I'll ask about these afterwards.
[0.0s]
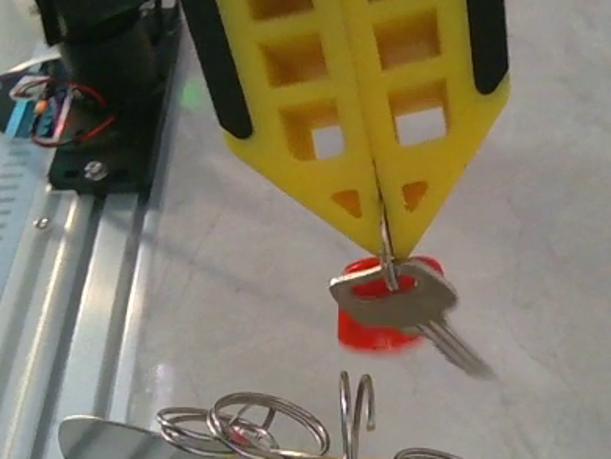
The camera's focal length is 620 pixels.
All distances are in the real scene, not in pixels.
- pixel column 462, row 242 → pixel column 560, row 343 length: 8.6 centimeters
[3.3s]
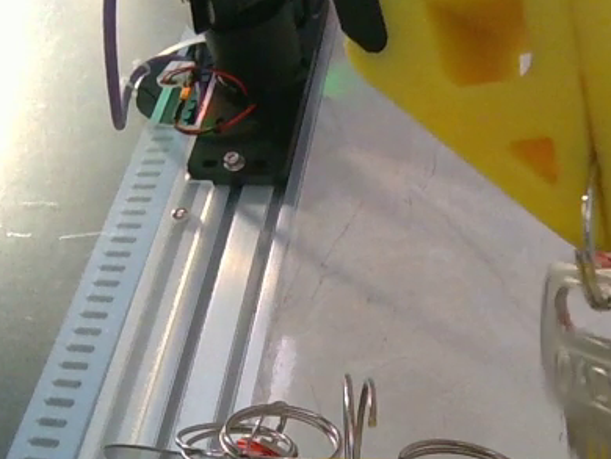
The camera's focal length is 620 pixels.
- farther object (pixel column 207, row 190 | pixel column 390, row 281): Pixel column 207, row 190
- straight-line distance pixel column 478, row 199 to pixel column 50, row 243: 27.8 centimeters
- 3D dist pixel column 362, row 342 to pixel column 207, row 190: 15.5 centimeters
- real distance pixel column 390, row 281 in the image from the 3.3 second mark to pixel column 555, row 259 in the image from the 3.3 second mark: 9.2 centimeters
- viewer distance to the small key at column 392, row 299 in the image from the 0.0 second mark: 12.8 centimeters
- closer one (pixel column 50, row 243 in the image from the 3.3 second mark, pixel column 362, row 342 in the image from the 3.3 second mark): Pixel column 362, row 342 in the image from the 3.3 second mark
